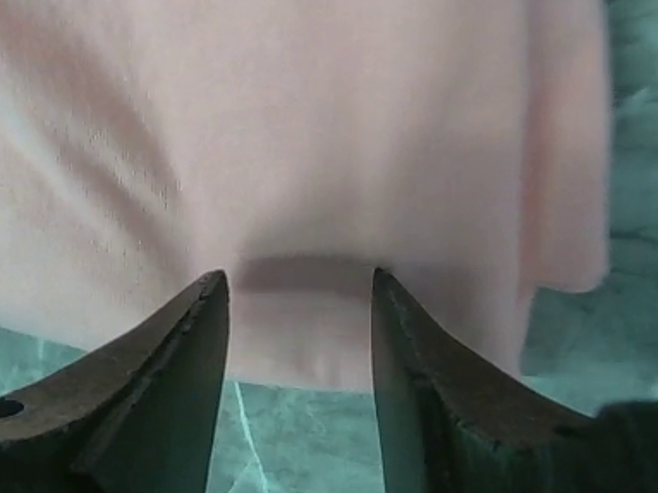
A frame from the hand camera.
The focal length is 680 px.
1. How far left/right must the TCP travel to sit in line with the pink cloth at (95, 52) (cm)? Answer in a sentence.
Compared with the fingertips, the pink cloth sits off to the side by 4.9 centimeters left.
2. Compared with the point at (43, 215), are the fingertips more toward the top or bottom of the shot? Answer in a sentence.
The fingertips are nearer the bottom of the shot than the point at (43, 215).
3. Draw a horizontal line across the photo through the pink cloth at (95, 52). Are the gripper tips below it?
Yes.
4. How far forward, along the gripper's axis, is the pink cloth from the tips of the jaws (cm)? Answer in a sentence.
Projected onto the approach axis, the distance from the fingertips to the pink cloth comes to 5.1 centimeters.
